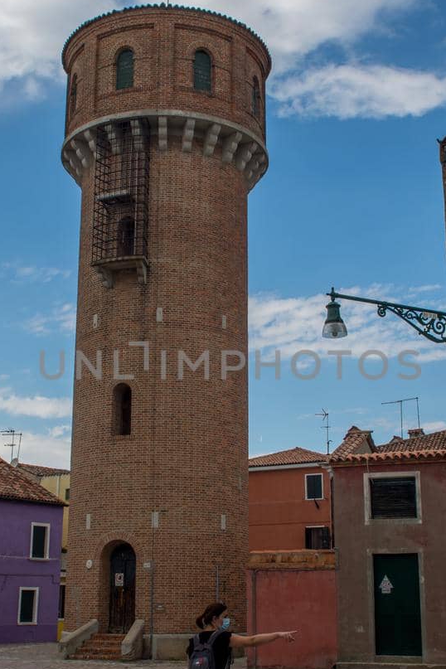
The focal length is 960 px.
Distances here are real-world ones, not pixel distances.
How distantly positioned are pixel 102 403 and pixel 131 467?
2.26m

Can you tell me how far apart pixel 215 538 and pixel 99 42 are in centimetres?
1661

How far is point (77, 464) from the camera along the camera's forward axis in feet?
97.6

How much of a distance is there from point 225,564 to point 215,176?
40.0 ft

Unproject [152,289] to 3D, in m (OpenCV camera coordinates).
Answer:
(-2.14, -1.37, 29.34)

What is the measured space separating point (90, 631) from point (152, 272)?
1081 cm

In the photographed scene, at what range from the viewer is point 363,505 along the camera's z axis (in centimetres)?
2355

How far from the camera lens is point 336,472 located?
24.1 meters

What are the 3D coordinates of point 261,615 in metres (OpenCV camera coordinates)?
(0.95, 6.92, 23.41)

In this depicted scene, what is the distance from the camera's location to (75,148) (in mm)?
32091

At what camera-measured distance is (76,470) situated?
2974 centimetres

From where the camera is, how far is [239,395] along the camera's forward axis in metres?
29.8

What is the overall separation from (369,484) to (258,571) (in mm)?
3529

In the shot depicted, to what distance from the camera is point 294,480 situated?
43074 millimetres

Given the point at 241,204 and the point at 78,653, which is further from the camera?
the point at 241,204

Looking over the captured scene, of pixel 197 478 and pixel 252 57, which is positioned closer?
pixel 197 478

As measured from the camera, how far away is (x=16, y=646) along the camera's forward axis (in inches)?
1414

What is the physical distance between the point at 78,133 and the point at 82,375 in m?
7.96

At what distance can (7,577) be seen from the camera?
3757 cm

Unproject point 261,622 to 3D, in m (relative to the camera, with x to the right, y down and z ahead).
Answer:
(0.95, 7.10, 23.39)
